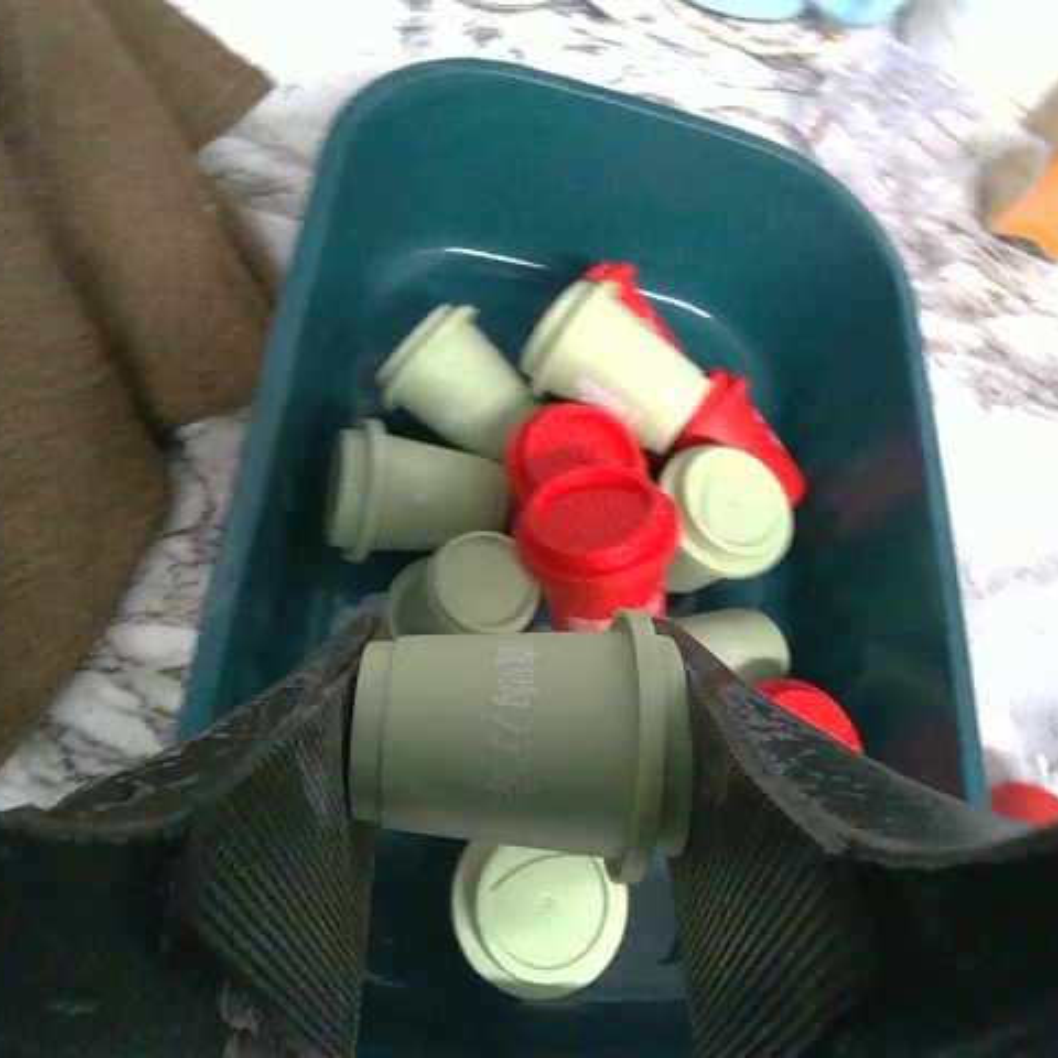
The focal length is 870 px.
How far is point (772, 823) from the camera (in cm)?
6.9
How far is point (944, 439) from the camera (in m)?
0.31
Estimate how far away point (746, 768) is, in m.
0.08
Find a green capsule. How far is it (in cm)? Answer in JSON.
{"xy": [490, 754], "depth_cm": 11.1}
